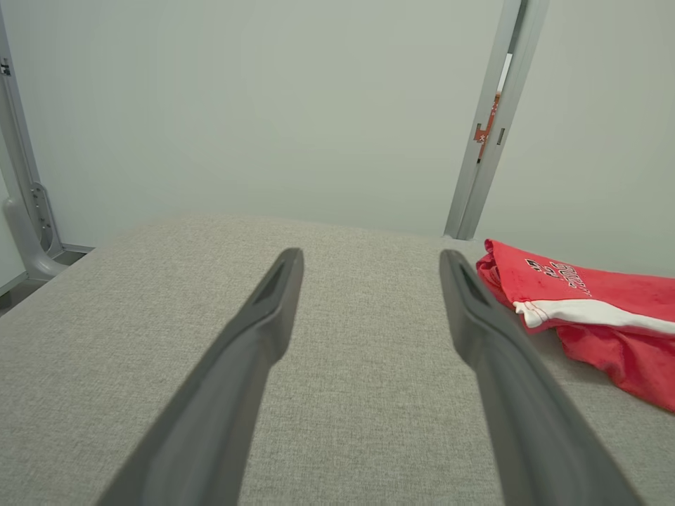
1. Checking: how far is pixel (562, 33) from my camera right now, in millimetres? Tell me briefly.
584 mm, roughly.
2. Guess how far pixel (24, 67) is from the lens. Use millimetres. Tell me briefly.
Estimated at 703 mm.
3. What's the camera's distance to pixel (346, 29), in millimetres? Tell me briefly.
622 mm from the camera.
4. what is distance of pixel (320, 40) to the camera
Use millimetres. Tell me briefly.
Somewhere near 634 mm.
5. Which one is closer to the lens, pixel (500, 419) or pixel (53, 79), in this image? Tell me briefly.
Pixel (500, 419) is nearer.
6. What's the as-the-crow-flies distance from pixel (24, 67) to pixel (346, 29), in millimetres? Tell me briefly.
669 mm or so.
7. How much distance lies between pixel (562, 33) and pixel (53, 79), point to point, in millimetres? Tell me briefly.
I'd say 1012 mm.
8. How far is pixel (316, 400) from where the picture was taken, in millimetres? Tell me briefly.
Its depth is about 237 mm.
